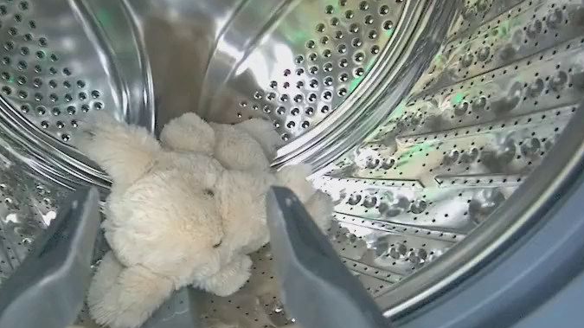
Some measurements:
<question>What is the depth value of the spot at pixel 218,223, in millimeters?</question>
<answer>306</answer>
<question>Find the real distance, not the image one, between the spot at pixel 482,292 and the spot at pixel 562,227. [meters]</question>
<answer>0.041</answer>
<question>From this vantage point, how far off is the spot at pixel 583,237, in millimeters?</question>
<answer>185</answer>
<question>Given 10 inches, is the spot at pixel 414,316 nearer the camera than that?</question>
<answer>yes</answer>
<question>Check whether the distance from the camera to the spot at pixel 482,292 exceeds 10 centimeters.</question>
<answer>yes</answer>
